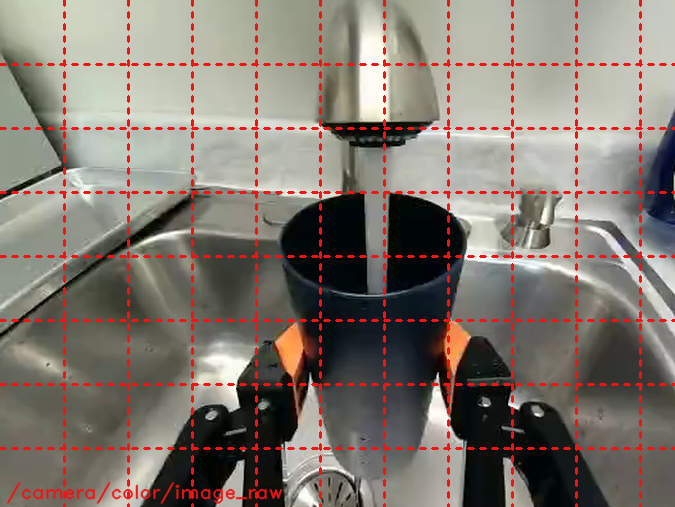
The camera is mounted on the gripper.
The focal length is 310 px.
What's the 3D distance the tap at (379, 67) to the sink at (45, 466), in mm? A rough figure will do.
446 millimetres
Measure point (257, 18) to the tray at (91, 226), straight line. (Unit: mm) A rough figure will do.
325 millimetres
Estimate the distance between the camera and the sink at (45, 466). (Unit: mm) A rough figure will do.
305 millimetres
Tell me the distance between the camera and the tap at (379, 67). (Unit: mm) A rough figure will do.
120 millimetres
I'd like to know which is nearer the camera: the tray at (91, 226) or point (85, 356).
point (85, 356)
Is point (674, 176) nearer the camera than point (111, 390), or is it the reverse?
point (674, 176)
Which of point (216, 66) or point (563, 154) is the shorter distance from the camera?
point (563, 154)
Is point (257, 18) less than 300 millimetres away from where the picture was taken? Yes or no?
no
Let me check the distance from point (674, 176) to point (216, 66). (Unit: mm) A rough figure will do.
541 millimetres
